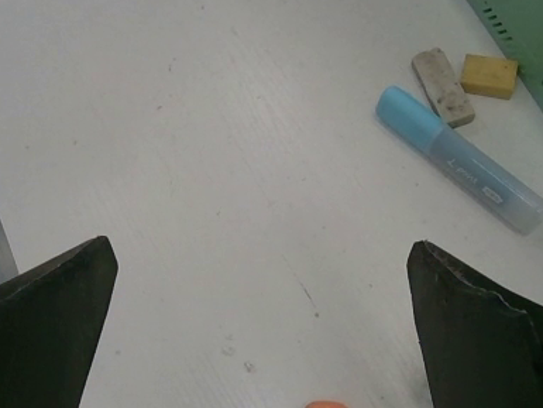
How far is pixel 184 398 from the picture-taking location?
0.315 meters

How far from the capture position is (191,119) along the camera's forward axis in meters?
0.384

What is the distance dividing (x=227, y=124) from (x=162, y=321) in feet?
0.444

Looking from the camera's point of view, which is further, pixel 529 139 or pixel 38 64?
pixel 38 64

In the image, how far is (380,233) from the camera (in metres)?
0.327

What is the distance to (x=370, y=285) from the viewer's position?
317 mm

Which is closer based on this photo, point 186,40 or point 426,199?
point 426,199

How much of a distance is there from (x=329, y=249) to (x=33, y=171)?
0.723 ft

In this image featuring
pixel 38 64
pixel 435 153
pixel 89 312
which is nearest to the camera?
pixel 89 312

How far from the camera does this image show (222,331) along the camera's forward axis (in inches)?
12.78

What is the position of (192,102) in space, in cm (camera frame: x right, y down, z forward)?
(-5.5, -7.2, 38.9)

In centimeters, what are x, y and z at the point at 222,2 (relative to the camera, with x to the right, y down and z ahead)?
(-3.7, -15.4, 41.8)

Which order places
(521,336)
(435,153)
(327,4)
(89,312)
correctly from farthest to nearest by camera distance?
(327,4)
(435,153)
(89,312)
(521,336)

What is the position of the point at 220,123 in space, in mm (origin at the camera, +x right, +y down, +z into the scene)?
(-35, -55, 377)

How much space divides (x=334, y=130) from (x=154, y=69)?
14.6 cm

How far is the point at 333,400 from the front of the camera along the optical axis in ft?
0.978

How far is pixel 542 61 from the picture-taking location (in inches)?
12.20

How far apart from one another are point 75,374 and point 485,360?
88mm

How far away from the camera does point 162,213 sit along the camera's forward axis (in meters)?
0.361

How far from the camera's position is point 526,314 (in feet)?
0.308

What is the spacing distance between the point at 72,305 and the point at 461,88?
0.284 meters

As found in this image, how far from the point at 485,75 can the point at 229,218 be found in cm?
18.3

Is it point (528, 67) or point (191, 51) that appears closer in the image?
point (528, 67)
